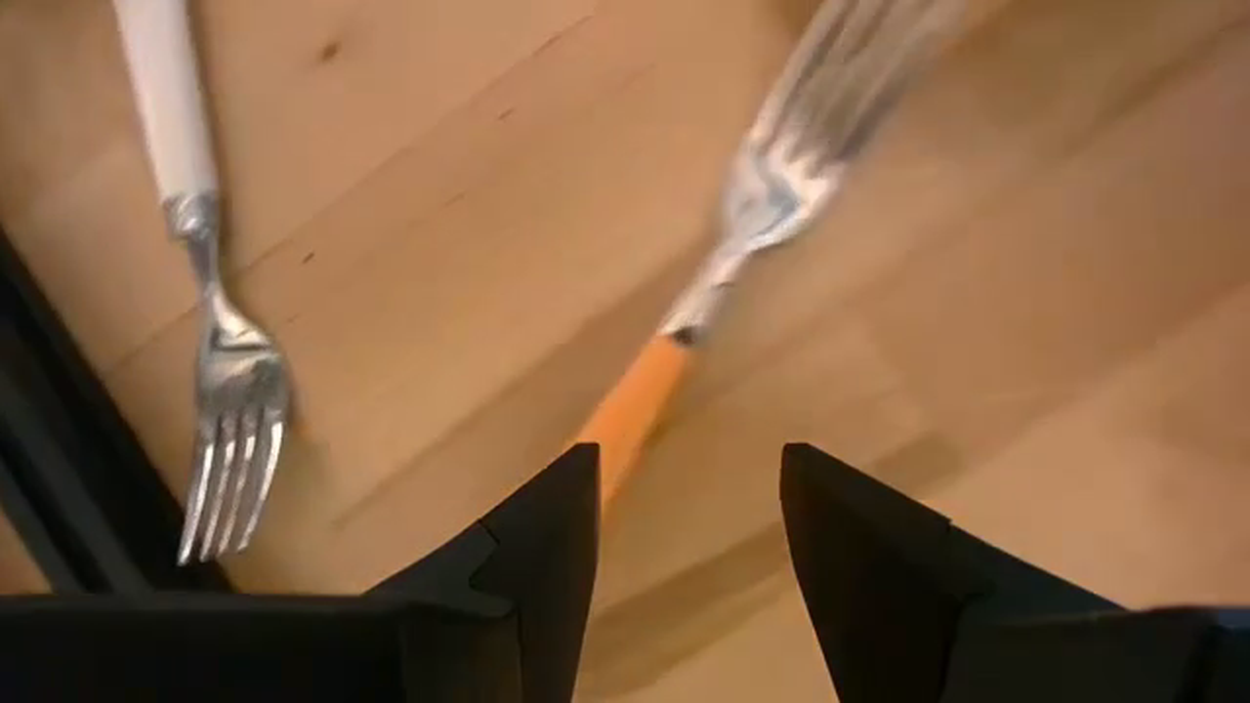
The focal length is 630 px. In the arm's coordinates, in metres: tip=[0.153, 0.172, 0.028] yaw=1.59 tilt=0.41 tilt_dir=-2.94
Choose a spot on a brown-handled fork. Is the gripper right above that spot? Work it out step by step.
Brown-handled fork: pixel (672, 362)
Going straight down, the gripper lands at: (688, 445)
Error right in the picture ≈ -0.004 m
Error up in the picture ≈ 0.021 m
Picture right, in the arm's axes = (cos(yaw), sin(yaw)) = (cos(1.59), sin(1.59)) = (-0.019, 1.000)
Picture up, in the arm's axes = (-sin(yaw), cos(yaw)) = (-1.000, -0.019)
Move = error right · picture right + error up · picture up = -0.004 · (-0.019, 1.000) + 0.021 · (-1.000, -0.019) = (-0.021, -0.004) m
Target = tip + move = (0.153, 0.172) + (-0.021, -0.004) = (0.132, 0.168) m
Length of the move = √((-0.021)² + (-0.004)²) = 0.021 m
Lined up (within 0.02 m)? 0.021 ≥ 0.02, so no
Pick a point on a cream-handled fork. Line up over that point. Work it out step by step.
Cream-handled fork: pixel (206, 254)
Going straight down, the gripper lands at: (688, 445)
Error right in the picture ≈ -0.126 m
Error up in the picture ≈ 0.050 m
Picture right, in the arm's axes = (cos(yaw), sin(yaw)) = (cos(1.59), sin(1.59)) = (-0.019, 1.000)
Picture up, in the arm's axes = (-sin(yaw), cos(yaw)) = (-1.000, -0.019)
Move = error right · picture right + error up · picture up = -0.126 · (-0.019, 1.000) + 0.050 · (-1.000, -0.019) = (-0.048, -0.127) m
Target = tip + move = (0.153, 0.172) + (-0.048, -0.127) = (0.105, 0.045) m
Length of the move = √((-0.048)² + (-0.127)²) = 0.136 m
Lined up before moving (within 0.02 m)? 0.136 ≥ 0.02, so no
